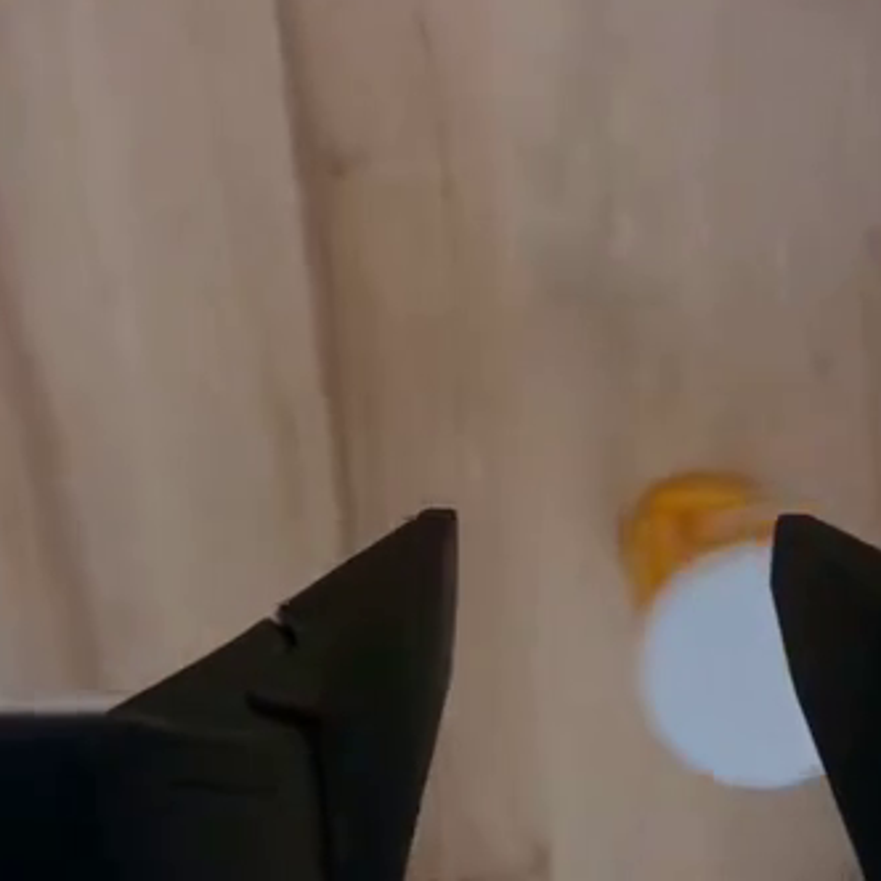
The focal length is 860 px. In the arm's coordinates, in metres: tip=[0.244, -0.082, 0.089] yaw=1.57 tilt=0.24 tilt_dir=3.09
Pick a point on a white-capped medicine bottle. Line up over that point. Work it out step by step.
White-capped medicine bottle: at (725, 662)
Going straight down, the gripper lands at: (587, 437)
Error right in the image ≈ 0.024 m
Error up in the image ≈ -0.036 m
Image right, in the arm's axes = (cos(yaw), sin(yaw)) = (cos(1.57), sin(1.57)) = (0.001, 1.000)
Image up, in the arm's axes = (-sin(yaw), cos(yaw)) = (-1.000, 0.001)
Move = error right * image right + error up * image up = 0.024 * (0.001, 1.000) + (-0.036) * (-1.000, 0.001) = (0.036, 0.024) m
New position = tip + move = (0.244, -0.082) + (0.036, 0.024) = (0.280, -0.058) m
Distance to move = sqrt(0.036^2 + 0.024^2) = 0.043 m
Already lined up (within 0.02 m)? 0.043 >= 0.02, so no
